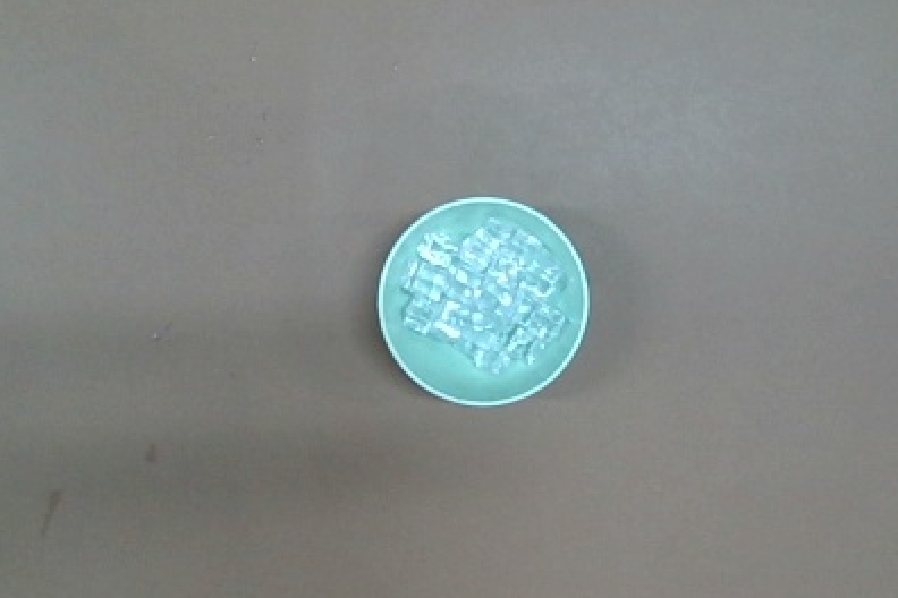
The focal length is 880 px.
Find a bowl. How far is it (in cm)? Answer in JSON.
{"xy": [402, 345], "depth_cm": 57.7}
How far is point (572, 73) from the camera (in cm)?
59.3
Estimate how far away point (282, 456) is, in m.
0.626
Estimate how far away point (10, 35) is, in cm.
57.7
